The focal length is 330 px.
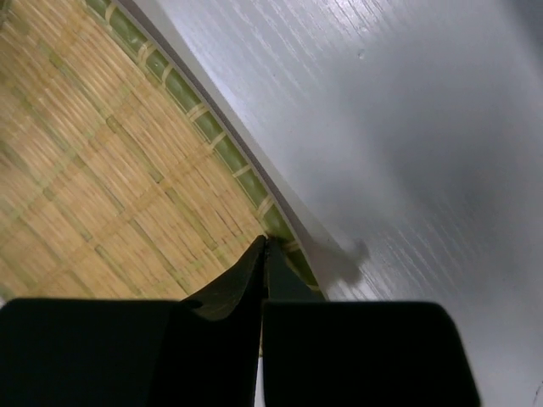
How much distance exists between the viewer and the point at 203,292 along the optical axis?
86mm

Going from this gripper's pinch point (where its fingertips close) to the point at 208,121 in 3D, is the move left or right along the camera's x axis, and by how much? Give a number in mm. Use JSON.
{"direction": "left", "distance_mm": 24}

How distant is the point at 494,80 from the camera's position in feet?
0.367

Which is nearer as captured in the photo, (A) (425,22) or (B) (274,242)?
(A) (425,22)

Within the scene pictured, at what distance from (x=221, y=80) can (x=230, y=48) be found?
1.3 centimetres

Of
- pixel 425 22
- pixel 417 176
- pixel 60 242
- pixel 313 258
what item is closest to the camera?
pixel 425 22

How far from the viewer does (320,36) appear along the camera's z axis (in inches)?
4.75

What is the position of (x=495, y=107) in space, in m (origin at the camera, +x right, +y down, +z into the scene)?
(0.075, -0.033, 0.115)

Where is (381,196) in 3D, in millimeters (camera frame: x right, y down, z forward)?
(43, -2, 139)

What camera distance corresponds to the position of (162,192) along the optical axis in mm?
164

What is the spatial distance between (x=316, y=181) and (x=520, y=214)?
80 mm

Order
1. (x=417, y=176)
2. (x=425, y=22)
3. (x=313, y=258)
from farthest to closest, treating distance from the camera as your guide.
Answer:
(x=313, y=258)
(x=417, y=176)
(x=425, y=22)

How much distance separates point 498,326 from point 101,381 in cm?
17.0

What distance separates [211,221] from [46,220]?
0.365ft

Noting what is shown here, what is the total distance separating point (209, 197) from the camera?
157 mm

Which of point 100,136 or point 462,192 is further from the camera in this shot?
point 100,136

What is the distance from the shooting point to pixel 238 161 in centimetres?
14.6

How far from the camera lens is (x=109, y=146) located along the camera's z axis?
0.533 feet

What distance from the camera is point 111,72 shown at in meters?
0.146

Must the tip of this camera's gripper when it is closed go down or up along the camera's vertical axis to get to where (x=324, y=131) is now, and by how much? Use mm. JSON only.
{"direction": "up", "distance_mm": 47}

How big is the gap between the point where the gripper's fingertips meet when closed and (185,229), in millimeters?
47

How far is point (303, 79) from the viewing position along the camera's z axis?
12.8 centimetres

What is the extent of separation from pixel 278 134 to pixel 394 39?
55 mm

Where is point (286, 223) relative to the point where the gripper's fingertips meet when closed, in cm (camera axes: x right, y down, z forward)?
(0.9, -0.9, 0.2)

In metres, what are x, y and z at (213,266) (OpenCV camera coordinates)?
(-0.034, 0.034, 0.173)

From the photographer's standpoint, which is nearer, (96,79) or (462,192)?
(462,192)
